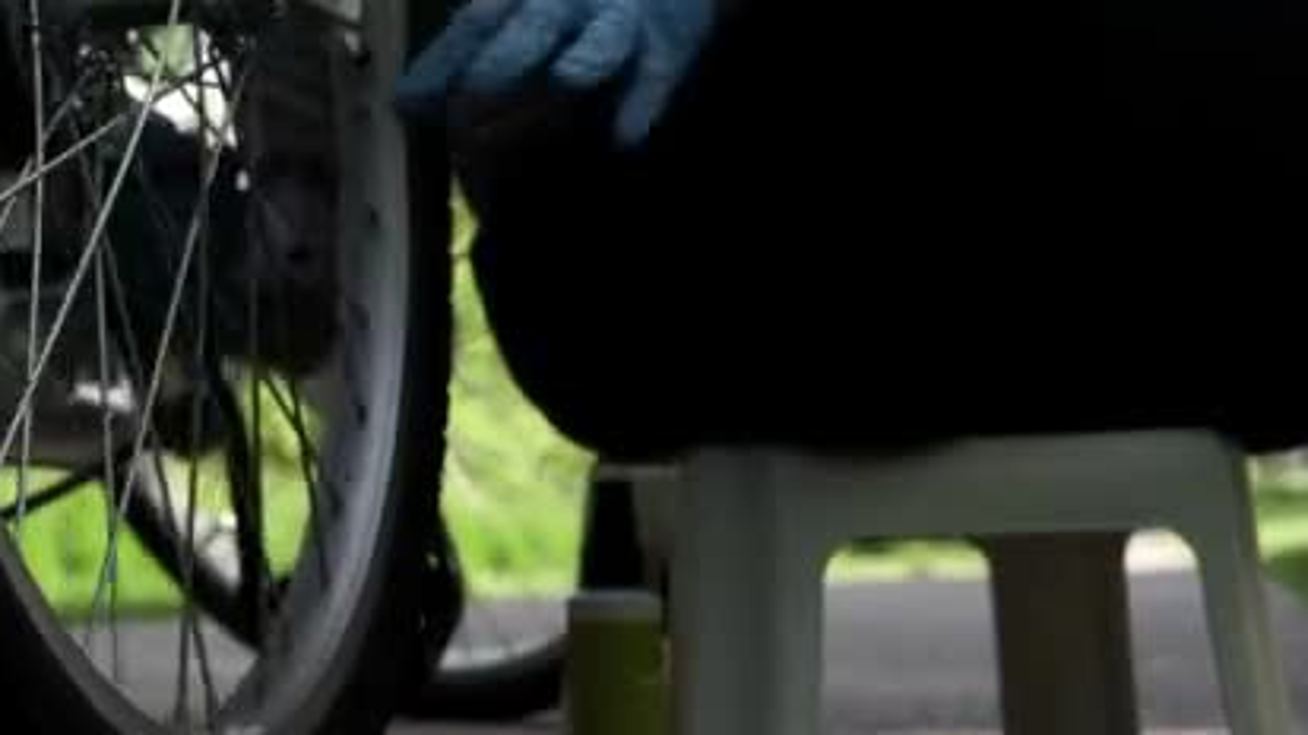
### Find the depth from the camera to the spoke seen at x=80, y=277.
That's 2.0 meters.

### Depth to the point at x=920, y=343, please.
Looks like 1.8 meters.

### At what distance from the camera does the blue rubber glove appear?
Its depth is about 1.9 meters.

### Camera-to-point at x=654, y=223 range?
About 1.9 meters.

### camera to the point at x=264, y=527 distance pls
Somewhere near 2.3 meters.

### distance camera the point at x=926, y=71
The camera is 1.8 meters from the point at x=926, y=71.

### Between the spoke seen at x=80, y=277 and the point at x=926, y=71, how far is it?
Just about 0.4 meters.

